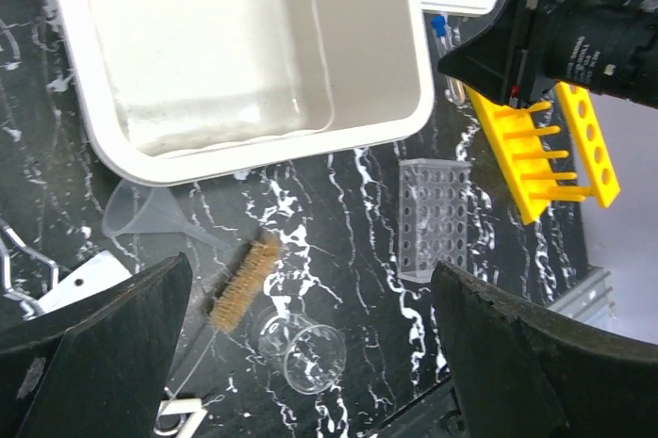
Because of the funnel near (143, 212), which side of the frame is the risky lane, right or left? Left.
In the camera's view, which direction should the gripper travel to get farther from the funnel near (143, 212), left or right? Right.
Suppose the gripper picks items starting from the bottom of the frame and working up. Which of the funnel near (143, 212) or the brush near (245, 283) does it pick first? The brush.
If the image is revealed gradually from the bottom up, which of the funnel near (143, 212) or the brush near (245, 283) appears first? The brush.
